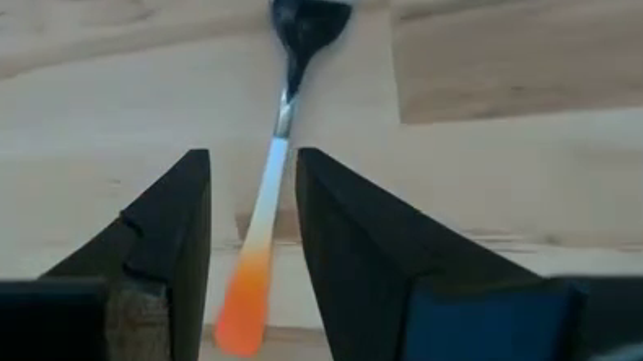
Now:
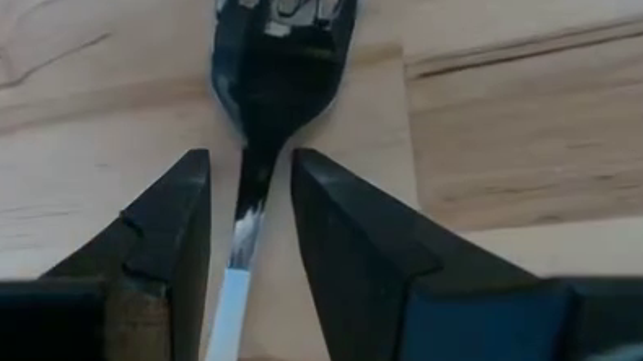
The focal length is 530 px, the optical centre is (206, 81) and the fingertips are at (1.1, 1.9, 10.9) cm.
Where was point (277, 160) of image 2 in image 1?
[307, 65]
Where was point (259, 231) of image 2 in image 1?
[295, 114]
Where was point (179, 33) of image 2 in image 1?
out of view
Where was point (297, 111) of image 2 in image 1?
[322, 36]
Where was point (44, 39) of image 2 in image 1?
out of view
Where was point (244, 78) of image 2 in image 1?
[291, 14]
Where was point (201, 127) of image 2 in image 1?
[263, 45]
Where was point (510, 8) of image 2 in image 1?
out of view
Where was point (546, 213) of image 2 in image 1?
[480, 111]
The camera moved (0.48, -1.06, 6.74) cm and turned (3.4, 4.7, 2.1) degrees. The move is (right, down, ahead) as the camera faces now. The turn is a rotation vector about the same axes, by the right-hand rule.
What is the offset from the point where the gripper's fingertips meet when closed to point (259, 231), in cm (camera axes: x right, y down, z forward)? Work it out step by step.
In image 1: (295, 114)
Lens distortion: small
Without the rotation = (295, 114) rotated by (-3.4, -4.7, -2.1) degrees = (253, 143)
Parallax in y = 143 - 231 = -88 px
Pixels from centre = 143 - 81 = 62 px
Depth = (focal length * move down - pixels from centre * move ahead) / parallax = (530 * (-1.06) - 62 * 6.74) / (-88) = (-561.8 - 417.88) / (-88) = -979.68 / (-88) = 11.1 cm
Right of the camera = (x - centre x) * depth / focal length = (259 - 206) * 11.1 / 530 = 1.1 cm
Down from the camera = (y - centre y) * depth / focal length = (231 - 81) * 11.1 / 530 = 3.1 cm
From the fingertips = (right, down, depth) - fingertips = (1.1, 3.1, 11.1) - (1.1, 1.9, 10.9) = (0.0, 1.2, 0.2) cm
Would closing now pinch that exact spot? maybe
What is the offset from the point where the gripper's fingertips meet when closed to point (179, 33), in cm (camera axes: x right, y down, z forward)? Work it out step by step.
In image 1: out of view, so can't triangulate
Depth ≈ 10.6 cm
Right of the camera = (x - centre x) * depth / focal length = (179 - 206) * 10.6 / 530 = -0.5 cm
Down from the camera = (y - centre y) * depth / focal length = (33 - 81) * 10.6 / 530 = -1.0 cm
From the fingertips = (right, down, depth) - fingertips = (-0.5, -1.0, 10.6) - (1.1, 1.9, 10.9) = (-1.6, -2.9, -0.3) cm
Would closing now pinch that exact spot? no
